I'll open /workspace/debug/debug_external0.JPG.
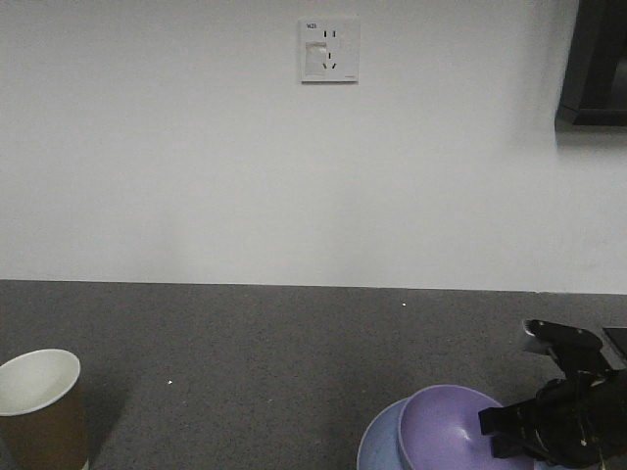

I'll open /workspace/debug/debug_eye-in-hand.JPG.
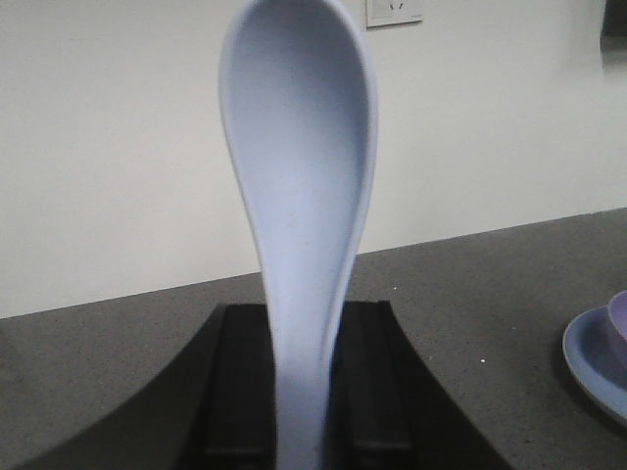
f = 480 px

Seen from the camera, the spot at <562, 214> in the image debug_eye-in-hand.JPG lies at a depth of 88.1cm.
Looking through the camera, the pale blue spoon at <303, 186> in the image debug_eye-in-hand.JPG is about 12.0cm away.
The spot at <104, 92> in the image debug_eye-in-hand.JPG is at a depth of 65.2cm.
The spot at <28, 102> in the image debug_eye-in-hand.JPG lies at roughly 63.8cm from the camera.
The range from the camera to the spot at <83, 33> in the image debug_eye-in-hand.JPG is 62.2cm.
